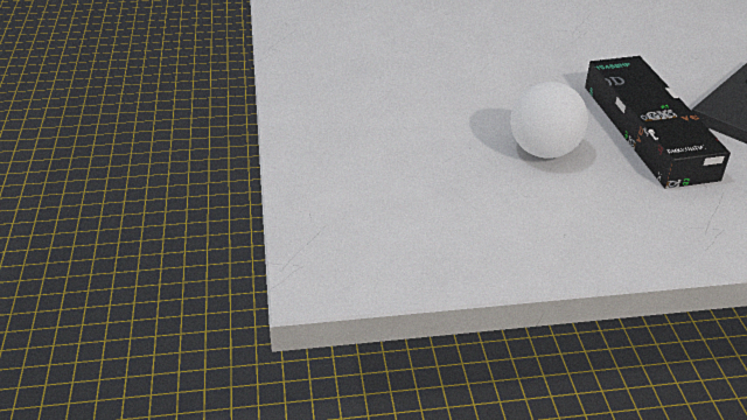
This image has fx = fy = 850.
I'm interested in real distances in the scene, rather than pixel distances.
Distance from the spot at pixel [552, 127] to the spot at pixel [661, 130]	103 mm
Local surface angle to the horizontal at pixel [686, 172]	90 degrees
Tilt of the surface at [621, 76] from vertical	90 degrees
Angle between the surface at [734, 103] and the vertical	90 degrees
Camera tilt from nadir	51 degrees
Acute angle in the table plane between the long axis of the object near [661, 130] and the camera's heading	13 degrees
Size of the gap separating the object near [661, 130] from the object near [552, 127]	47 mm
